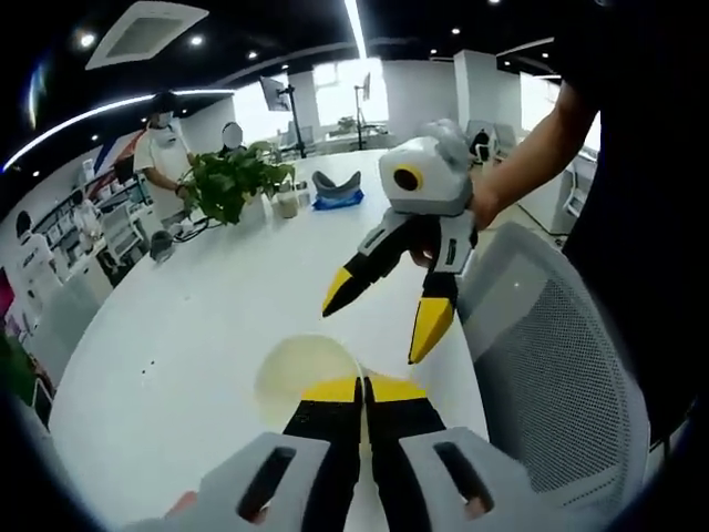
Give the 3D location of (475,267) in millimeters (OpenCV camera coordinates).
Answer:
(198, 3, 367)

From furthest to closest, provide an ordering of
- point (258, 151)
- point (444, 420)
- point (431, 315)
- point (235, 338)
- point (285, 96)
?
1. point (285, 96)
2. point (258, 151)
3. point (235, 338)
4. point (444, 420)
5. point (431, 315)

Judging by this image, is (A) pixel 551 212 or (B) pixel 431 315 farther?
(A) pixel 551 212

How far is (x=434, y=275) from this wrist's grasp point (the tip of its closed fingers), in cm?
8.7

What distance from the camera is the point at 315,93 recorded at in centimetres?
431.1

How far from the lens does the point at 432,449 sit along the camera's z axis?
0.154ft

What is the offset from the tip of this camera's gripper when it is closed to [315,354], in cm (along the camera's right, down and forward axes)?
(-2.4, 0.2, 0.7)

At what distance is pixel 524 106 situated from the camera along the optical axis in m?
3.244

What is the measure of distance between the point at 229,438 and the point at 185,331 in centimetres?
27.3

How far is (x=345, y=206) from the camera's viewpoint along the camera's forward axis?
0.795 m

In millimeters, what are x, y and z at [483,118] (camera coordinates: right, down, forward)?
(2580, -3075, 3682)

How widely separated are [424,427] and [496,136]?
3.554 meters

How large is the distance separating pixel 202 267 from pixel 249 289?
25.4 centimetres

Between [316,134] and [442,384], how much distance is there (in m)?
5.709

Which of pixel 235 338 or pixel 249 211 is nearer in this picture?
pixel 235 338

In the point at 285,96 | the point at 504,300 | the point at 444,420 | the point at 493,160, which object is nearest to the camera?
the point at 444,420

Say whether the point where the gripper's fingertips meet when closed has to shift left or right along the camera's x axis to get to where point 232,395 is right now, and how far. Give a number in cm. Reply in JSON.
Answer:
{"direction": "left", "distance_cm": 19.4}

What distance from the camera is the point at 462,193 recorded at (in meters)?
0.183

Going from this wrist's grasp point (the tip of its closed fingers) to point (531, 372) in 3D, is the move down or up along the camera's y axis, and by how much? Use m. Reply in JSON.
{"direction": "down", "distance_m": 0.092}

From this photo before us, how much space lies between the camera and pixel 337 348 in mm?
126

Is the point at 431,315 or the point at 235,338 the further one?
the point at 235,338

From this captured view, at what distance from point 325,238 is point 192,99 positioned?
633.9 cm

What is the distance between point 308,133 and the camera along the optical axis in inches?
168.57

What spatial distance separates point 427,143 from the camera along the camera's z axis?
0.173 m

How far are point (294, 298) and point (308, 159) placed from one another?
1.656 meters

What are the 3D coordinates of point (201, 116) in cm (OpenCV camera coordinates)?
(-422.3, -395.3, 422.2)

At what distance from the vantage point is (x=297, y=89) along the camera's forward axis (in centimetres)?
423.9
